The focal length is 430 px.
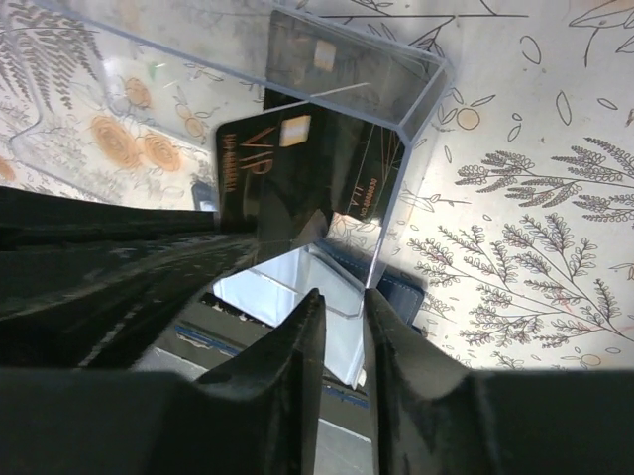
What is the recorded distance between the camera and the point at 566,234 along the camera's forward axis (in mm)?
179

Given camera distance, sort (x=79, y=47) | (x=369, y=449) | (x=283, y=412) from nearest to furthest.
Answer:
(x=283, y=412)
(x=79, y=47)
(x=369, y=449)

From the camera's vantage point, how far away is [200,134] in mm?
249

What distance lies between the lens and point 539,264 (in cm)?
19.5

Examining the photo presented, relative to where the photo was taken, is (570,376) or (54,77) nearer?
(570,376)

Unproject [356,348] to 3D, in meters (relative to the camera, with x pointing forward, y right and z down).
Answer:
(0.264, 0.025, 0.069)

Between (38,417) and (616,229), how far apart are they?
19.8 centimetres

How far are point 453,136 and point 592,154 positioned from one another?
0.175ft

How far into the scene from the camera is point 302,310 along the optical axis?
0.118 meters

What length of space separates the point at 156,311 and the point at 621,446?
0.151 meters

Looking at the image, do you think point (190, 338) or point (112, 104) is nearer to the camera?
point (112, 104)

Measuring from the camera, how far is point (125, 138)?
28.5 cm

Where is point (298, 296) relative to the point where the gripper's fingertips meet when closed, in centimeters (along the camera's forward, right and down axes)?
(13.9, -2.1, 1.9)

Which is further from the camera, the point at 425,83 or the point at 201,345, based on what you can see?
the point at 201,345

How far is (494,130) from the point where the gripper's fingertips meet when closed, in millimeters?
90

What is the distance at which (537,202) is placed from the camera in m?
0.177

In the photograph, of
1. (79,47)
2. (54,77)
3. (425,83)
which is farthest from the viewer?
(54,77)

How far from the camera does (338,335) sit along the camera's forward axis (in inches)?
10.62

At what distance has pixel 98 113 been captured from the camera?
28.1 centimetres

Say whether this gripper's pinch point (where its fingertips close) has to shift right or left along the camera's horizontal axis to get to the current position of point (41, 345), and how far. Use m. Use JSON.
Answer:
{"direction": "left", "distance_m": 0.091}

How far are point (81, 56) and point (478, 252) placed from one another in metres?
0.248

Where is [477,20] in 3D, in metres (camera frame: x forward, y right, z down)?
(0.146, 0.056, -0.076)

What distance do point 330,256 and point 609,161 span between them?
14.6cm

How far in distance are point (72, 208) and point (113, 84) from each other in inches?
6.10

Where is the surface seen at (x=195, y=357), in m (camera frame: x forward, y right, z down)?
(0.459, -0.127, 0.127)

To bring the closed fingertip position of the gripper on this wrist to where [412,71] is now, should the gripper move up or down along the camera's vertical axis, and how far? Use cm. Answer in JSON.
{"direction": "up", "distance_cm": 8.2}

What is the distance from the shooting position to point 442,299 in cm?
24.0
